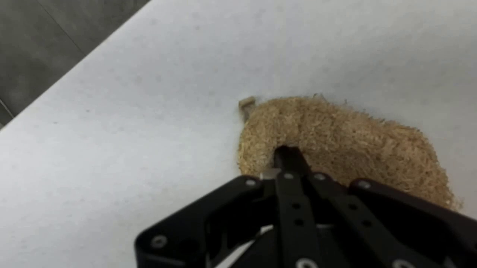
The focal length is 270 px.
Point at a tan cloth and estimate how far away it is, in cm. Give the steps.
Pixel: (358, 137)
Opposite edges: (242, 128), (438, 161)
Size in the image = √((438 − 242)² + (161 − 128)²) = 199 px
Real size ≈ 11.6 cm
Depth = focal length × real size / size in the image = 270 × 11.6 / 199 = 15.7 cm
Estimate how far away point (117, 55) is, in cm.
15.9
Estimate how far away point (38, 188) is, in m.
0.20
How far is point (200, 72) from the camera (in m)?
0.16
